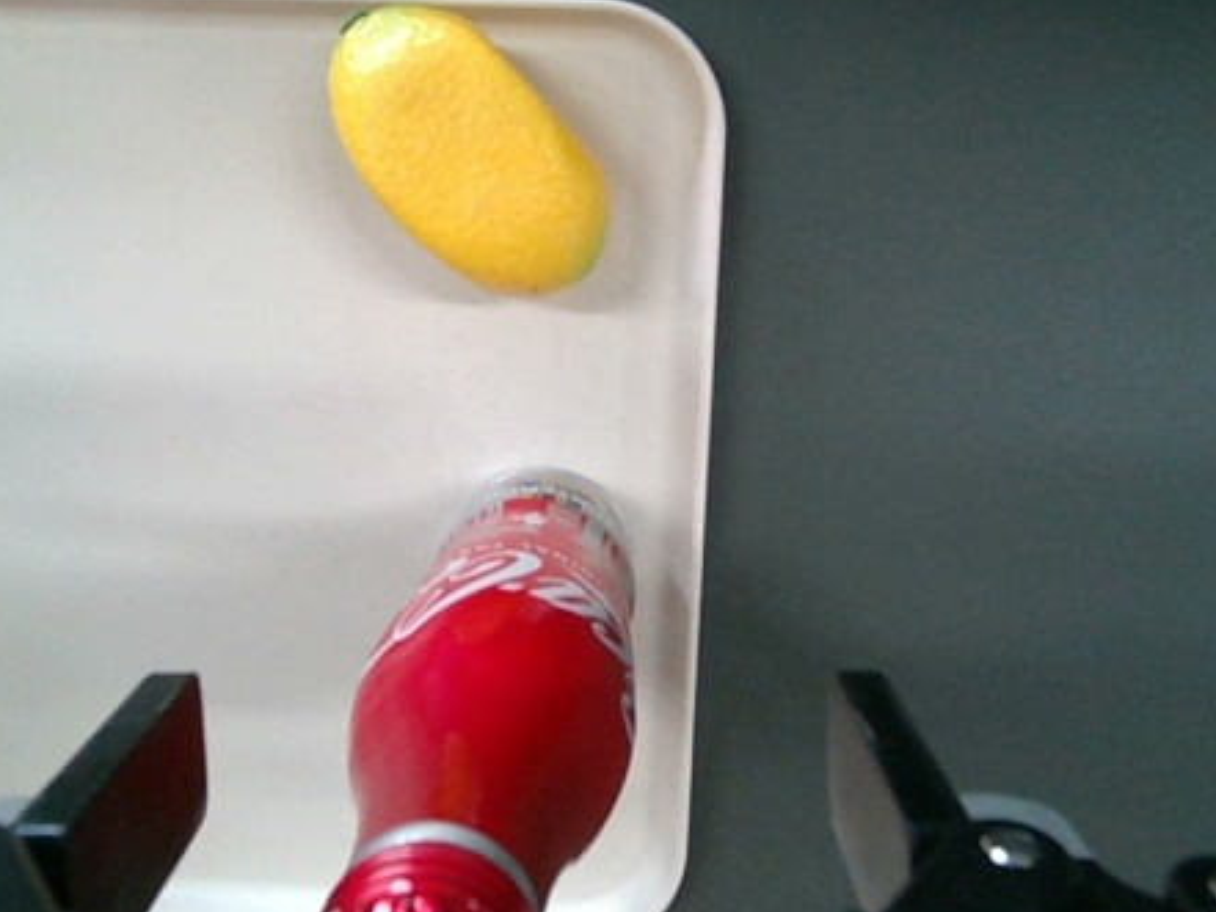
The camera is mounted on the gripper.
<question>distance from the lemon at (470,183) to the coke bottle at (497,728)? (in cm) Round it.</question>
<answer>13 centimetres</answer>
<question>Looking at the lemon, how wide is it? (in cm) Round it.</question>
<answer>5 centimetres</answer>
<question>The coke bottle and the lemon: which is further from the camera?</question>
<answer>The lemon</answer>
<question>length the lemon please
(in cm) Round it.</question>
<answer>8 centimetres</answer>
